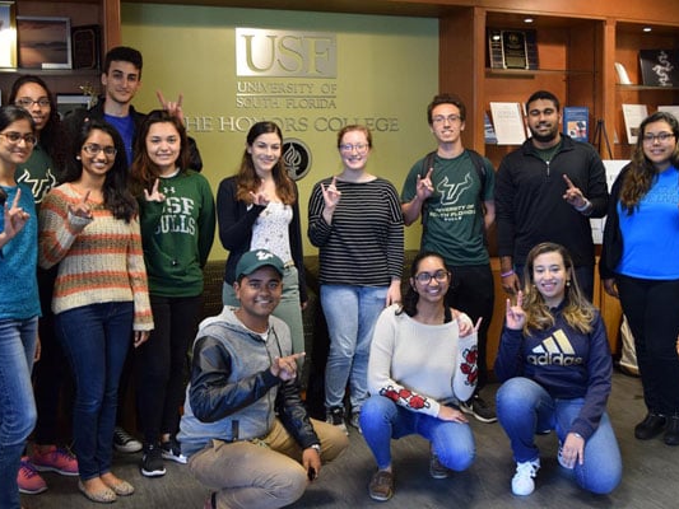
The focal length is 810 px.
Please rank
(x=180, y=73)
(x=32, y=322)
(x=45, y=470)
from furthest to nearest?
(x=180, y=73) → (x=45, y=470) → (x=32, y=322)

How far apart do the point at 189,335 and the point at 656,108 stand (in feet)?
12.0

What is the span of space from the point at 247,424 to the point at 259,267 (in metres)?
0.56

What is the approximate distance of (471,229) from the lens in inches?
157

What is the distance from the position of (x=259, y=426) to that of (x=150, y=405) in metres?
0.76

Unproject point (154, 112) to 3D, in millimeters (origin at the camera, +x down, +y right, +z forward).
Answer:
(-605, -784, 3493)

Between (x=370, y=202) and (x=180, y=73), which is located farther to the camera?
(x=180, y=73)

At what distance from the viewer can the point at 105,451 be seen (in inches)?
130

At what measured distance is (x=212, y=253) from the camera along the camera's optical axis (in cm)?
472

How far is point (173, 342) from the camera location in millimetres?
3550

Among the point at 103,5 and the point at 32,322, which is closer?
the point at 32,322

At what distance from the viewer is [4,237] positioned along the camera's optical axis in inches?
106

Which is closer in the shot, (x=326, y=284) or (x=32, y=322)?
(x=32, y=322)

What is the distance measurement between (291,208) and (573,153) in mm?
1433

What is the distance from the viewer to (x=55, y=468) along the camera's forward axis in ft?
11.6

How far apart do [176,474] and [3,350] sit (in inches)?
40.8

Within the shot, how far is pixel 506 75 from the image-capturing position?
506 cm

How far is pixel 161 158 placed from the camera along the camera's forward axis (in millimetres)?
3414

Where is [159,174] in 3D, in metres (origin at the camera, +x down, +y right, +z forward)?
(-0.34, -0.76, 3.46)

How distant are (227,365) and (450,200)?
163cm

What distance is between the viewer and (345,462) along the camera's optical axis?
3.59m

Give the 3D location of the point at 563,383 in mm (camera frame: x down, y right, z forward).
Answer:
(529, 916, 3252)

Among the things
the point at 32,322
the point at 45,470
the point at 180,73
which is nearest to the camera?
the point at 32,322
